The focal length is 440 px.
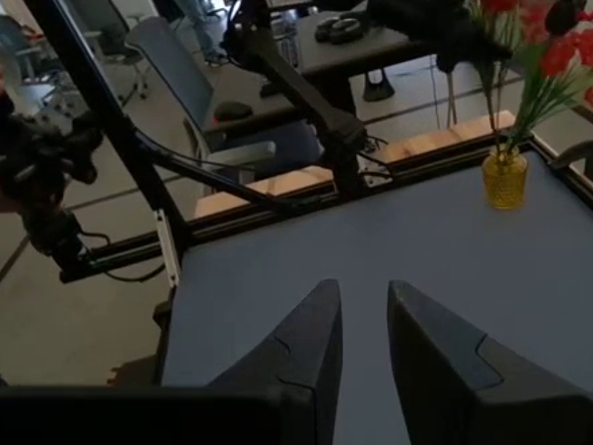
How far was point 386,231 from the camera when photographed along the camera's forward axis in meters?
0.782

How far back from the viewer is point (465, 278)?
646 millimetres

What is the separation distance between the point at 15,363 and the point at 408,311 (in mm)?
2456

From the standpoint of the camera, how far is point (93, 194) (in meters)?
3.254

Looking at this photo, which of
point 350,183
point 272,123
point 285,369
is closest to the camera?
point 285,369

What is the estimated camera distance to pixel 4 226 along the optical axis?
10.628ft

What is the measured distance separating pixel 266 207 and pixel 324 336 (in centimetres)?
82.5

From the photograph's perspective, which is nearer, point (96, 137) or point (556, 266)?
point (556, 266)

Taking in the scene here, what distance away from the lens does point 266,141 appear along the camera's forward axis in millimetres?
1550

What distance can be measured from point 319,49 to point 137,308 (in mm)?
1504

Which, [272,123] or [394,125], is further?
[394,125]

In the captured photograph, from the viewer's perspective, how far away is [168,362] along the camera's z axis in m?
0.690

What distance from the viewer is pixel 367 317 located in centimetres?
64.4

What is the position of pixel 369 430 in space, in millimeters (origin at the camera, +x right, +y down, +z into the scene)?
(87, 249, 514)

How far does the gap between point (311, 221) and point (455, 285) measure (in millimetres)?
325

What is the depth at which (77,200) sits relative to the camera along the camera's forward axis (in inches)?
127.86

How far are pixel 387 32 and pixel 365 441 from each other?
1.083 meters

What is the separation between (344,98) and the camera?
1.200 m

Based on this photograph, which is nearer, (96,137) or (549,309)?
(549,309)

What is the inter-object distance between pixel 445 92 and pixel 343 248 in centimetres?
262.5

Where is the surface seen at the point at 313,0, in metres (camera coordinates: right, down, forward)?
(0.028, -0.335, 0.657)

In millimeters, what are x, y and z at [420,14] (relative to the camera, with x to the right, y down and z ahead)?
(169, -284, 582)

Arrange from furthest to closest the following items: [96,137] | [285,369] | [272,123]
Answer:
[272,123] → [96,137] → [285,369]
